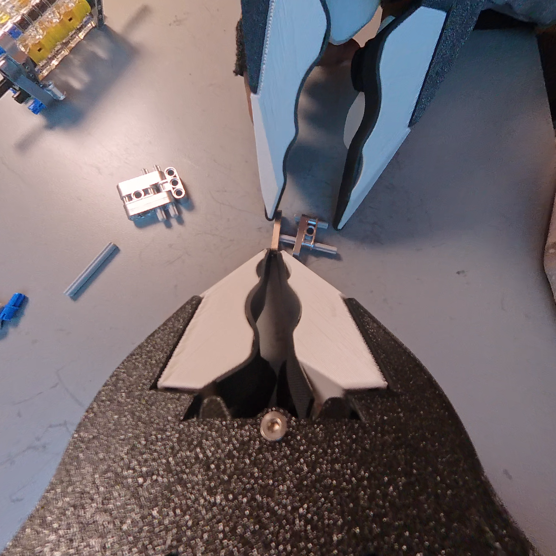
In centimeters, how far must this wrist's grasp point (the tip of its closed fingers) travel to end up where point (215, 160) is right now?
8.4

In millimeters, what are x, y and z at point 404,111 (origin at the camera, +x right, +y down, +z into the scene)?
(63, -83, 116)

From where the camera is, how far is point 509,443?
5.52 inches

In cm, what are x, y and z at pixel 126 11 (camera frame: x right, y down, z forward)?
(-12.2, -21.4, 18.8)

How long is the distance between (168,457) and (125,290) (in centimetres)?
12.4

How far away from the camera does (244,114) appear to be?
6.94 inches

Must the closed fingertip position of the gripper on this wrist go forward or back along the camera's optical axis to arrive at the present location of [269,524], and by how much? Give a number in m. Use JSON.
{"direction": "back", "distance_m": 0.113}

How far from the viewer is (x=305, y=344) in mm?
77

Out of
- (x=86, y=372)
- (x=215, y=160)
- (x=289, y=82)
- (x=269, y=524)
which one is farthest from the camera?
(x=215, y=160)

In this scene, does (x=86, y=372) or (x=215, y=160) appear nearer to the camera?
(x=86, y=372)

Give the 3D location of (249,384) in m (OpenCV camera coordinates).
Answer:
(-0.009, 0.033, 0.073)

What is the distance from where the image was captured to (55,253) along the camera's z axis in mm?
146

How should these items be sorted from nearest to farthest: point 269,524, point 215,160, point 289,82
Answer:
point 269,524 → point 289,82 → point 215,160

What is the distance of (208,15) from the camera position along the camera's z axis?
0.193 meters

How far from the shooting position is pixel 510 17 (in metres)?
0.206

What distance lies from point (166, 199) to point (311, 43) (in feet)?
0.366

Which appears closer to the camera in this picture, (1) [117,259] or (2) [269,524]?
(2) [269,524]

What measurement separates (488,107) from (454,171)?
0.073 metres

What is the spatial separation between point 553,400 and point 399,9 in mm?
236

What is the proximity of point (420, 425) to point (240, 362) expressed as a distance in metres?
0.048

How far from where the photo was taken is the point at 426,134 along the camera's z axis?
0.602 ft

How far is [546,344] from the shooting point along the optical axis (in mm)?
154

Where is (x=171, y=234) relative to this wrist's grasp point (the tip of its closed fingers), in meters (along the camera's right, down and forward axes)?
(-0.070, -0.014, 0.001)

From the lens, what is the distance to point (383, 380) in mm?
66

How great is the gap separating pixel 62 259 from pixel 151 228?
0.056 meters

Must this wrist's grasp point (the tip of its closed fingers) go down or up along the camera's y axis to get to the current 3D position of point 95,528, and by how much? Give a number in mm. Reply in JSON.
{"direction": "down", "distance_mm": 56}

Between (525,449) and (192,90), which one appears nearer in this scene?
(525,449)
